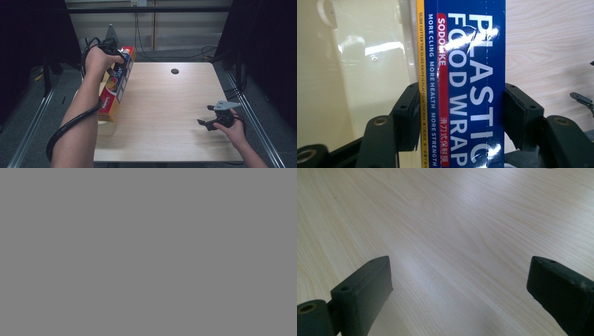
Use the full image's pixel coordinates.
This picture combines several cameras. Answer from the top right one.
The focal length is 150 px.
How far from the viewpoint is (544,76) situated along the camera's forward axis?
404 mm

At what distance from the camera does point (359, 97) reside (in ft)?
1.059

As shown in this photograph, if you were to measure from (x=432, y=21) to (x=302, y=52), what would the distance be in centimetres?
24.4

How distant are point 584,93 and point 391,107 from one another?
1.757 ft

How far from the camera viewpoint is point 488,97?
0.089 meters

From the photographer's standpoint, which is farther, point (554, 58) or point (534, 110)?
point (554, 58)

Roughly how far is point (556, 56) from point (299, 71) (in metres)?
0.537

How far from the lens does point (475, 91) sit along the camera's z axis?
8.8 cm

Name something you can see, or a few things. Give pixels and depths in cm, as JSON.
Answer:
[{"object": "box", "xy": [464, 84], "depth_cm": 8.7}]

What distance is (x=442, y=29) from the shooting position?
83 millimetres

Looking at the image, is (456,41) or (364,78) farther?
(364,78)

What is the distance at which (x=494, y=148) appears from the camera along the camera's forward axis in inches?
3.56

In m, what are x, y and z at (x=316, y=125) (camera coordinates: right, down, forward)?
(-0.192, 0.061, 0.224)

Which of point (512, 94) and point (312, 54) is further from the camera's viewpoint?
point (312, 54)

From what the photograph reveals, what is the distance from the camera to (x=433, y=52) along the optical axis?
8.4 cm

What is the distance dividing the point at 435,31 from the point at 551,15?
0.435 metres

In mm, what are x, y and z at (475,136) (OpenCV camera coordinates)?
(18, 30, 89)

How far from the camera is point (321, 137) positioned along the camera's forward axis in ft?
0.756
